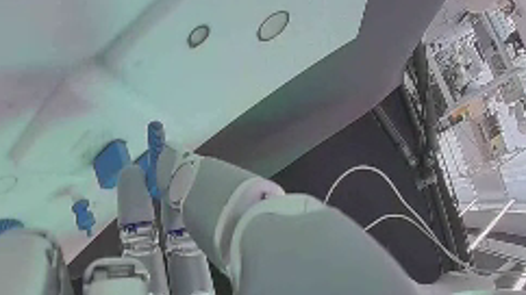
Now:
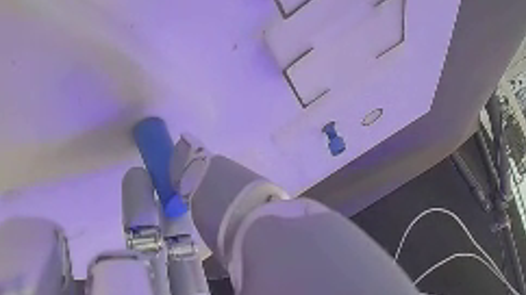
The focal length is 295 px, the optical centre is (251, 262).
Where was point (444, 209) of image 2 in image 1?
[370, 166]
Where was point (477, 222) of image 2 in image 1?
[403, 179]
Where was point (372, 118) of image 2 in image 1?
[274, 37]
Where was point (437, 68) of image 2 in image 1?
out of view
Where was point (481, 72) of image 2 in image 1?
out of view
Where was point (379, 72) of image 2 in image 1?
out of view
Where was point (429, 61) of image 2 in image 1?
out of view
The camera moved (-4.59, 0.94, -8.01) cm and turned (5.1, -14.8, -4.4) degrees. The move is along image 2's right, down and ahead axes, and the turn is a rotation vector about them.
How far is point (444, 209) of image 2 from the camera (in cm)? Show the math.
Same point in image 1: (370, 166)
Lens distortion: too large to triangulate
Depth ≈ 67.7 cm
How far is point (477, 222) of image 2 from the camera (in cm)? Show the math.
Same point in image 1: (403, 179)
Lens distortion: too large to triangulate
Depth ≈ 64.9 cm
